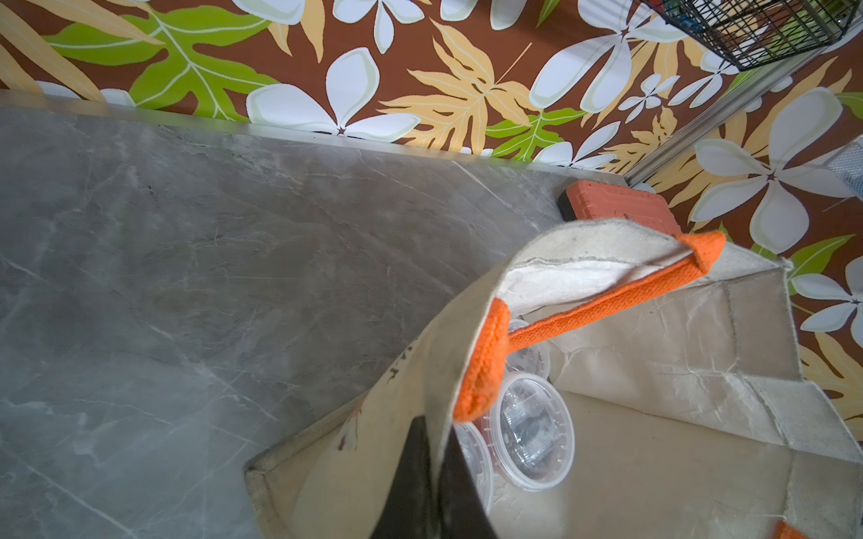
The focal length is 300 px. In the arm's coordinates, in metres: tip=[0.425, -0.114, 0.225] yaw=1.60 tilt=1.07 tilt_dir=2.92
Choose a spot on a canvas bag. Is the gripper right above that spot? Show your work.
Canvas bag: at (717, 448)
Spot straight below the gripper: (330, 453)
Gap right in the picture: about 0.267 m
Gap up in the picture: about 0.001 m
Picture right, in the arm's axes = (cos(yaw), sin(yaw)) = (cos(1.60), sin(1.60)) = (-0.029, 1.000)
Picture up, in the arm's axes = (-sin(yaw), cos(yaw)) = (-1.000, -0.029)
Move = gap right * picture right + gap up * picture up = 0.267 * (-0.029, 1.000) + 0.001 * (-1.000, -0.029) = (-0.009, 0.267) m
Target = tip + move = (0.425, -0.114) + (-0.009, 0.267) = (0.416, 0.153) m
Distance to move = sqrt((-0.009)^2 + 0.267^2) = 0.267 m
Lined up (within 0.02 m)? 0.267 >= 0.02, so no
